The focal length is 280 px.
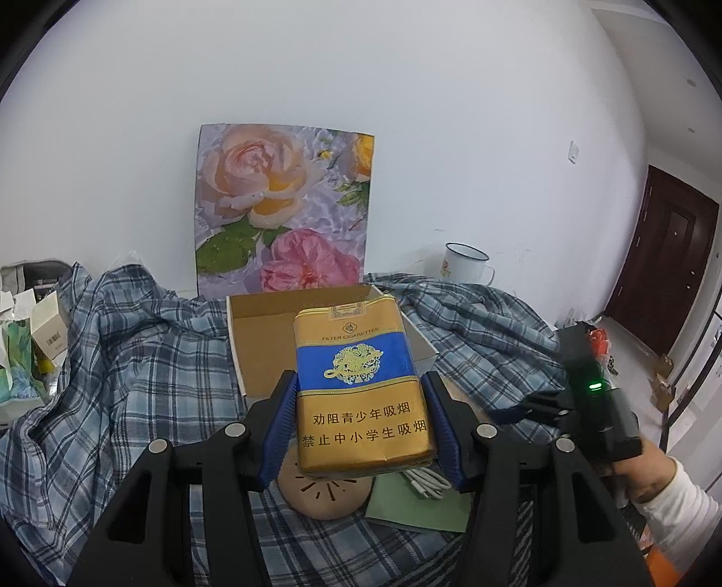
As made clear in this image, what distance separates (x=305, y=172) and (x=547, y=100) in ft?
2.911

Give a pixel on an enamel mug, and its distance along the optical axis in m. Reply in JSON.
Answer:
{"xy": [465, 267], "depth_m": 0.566}

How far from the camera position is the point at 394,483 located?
21.1cm

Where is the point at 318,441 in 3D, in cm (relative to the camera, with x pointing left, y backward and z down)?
(1.6, -9.5, 5.2)

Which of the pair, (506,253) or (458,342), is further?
(506,253)

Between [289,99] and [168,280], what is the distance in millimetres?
373

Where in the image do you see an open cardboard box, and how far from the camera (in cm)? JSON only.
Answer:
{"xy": [253, 316], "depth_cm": 38.6}

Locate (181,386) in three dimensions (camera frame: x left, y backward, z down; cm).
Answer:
(20.1, -25.5, 9.2)

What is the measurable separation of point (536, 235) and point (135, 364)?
1167 mm

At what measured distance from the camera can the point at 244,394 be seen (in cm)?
23.0

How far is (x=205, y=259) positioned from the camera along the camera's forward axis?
38.5 cm

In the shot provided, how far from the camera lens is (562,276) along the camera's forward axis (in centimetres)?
116.4

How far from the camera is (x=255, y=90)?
0.322 m

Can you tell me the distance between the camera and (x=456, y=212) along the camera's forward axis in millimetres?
647

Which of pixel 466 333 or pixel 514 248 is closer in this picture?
pixel 466 333

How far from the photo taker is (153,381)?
237mm

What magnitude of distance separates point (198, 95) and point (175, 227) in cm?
22.4

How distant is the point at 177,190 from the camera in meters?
0.345

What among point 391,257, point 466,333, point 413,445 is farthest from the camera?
point 391,257
